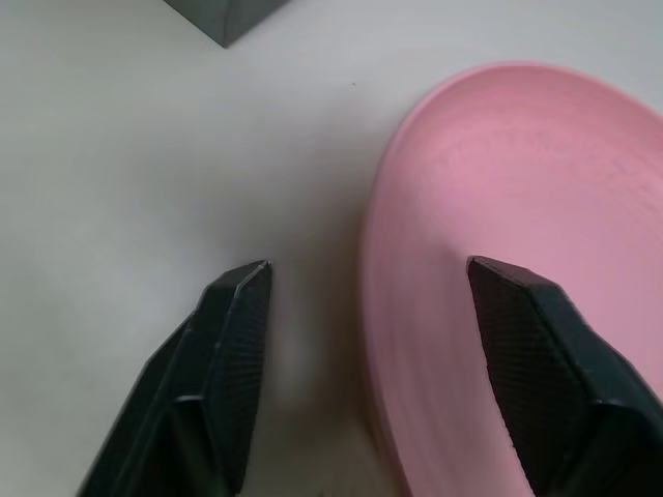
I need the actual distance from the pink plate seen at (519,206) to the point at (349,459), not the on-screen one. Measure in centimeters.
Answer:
roughly 10.4 cm
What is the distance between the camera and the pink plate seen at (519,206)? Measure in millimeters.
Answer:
roughly 145 mm
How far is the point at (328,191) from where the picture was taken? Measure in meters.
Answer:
roughly 0.120 m
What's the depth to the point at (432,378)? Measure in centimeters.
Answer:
roughly 9.6 cm
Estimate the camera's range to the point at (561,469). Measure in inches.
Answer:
roughly 2.5 in
